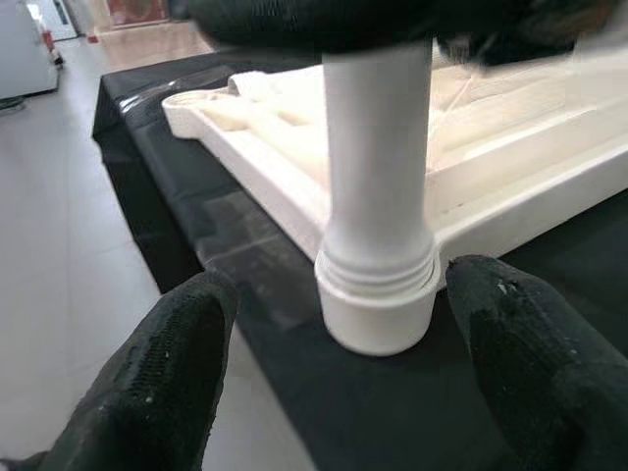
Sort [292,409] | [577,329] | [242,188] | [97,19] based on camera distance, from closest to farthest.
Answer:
[577,329]
[292,409]
[242,188]
[97,19]

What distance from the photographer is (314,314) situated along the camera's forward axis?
8.40 inches

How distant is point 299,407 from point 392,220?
0.09 meters

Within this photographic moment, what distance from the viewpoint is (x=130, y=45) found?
1.09 metres

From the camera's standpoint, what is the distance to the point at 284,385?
182mm

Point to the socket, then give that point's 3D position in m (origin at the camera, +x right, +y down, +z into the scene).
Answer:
(378, 305), at (0.026, 0.029, 0.167)

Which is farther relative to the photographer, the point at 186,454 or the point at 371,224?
the point at 371,224

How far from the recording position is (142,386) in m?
0.06

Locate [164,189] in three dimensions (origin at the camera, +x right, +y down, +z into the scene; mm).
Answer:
(-124, -38, 322)

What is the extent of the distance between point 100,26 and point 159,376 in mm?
1308

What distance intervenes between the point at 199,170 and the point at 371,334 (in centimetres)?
23.1

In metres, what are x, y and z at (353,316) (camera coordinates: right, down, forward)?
(0.017, 0.036, 0.176)

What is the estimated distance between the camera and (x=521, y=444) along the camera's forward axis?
6.8 centimetres

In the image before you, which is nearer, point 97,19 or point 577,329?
point 577,329

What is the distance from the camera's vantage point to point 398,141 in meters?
0.13

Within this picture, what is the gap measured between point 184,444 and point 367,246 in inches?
4.25

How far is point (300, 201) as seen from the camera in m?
0.23

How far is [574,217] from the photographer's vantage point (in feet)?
0.82
